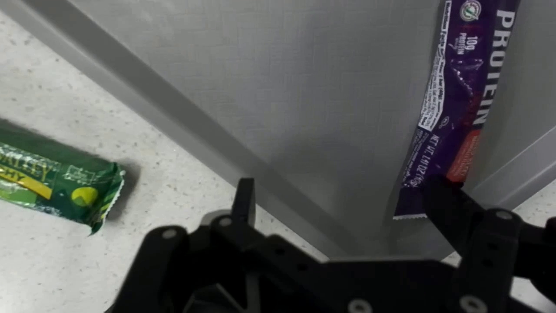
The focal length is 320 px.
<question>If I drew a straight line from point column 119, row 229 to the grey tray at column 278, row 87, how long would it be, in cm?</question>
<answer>15.1 centimeters.</answer>
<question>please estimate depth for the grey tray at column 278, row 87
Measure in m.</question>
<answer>0.187 meters.</answer>
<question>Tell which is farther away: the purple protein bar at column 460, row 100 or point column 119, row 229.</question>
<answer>Point column 119, row 229.</answer>
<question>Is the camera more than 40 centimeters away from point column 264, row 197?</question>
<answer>No.</answer>
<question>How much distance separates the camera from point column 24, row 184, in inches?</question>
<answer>7.2 inches.</answer>
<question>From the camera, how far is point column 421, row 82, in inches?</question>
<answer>7.5 inches.</answer>
